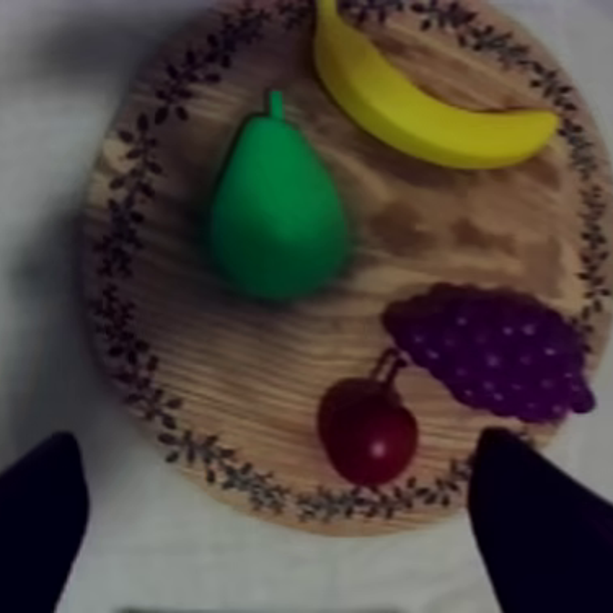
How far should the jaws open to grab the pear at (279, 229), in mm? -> Best guess: 59mm.
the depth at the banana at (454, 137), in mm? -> The camera is 288mm from the banana at (454, 137).
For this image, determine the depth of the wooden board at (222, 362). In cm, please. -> It's about 30.9cm away.
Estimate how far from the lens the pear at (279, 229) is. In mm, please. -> Its depth is about 264mm.
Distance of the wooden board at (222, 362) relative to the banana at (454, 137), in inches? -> 6.1in
